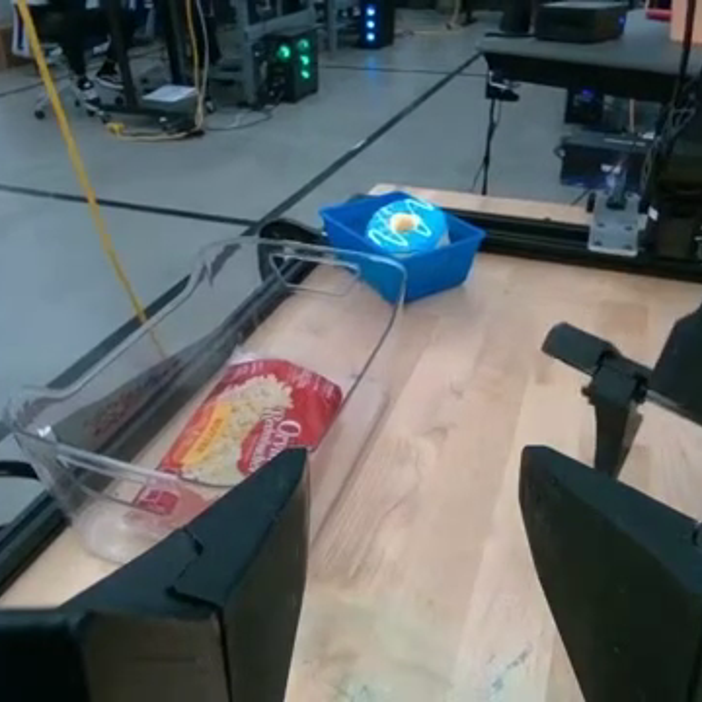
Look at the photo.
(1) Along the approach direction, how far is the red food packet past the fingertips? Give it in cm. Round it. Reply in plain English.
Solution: About 32 cm along the axis.
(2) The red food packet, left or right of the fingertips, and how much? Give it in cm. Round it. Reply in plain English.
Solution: Maybe 7 cm left.
